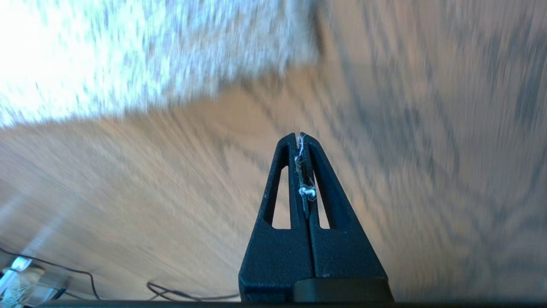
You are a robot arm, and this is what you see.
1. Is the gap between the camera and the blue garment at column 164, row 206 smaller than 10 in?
This photo doesn't show any blue garment.
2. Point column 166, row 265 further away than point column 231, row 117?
yes
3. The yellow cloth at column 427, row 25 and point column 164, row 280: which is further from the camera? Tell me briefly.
I don't see the yellow cloth anywhere in the frame.
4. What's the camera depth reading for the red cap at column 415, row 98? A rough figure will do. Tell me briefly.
There isn't a red cap in this view.
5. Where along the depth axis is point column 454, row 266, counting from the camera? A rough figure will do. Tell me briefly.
Maybe 12 in.
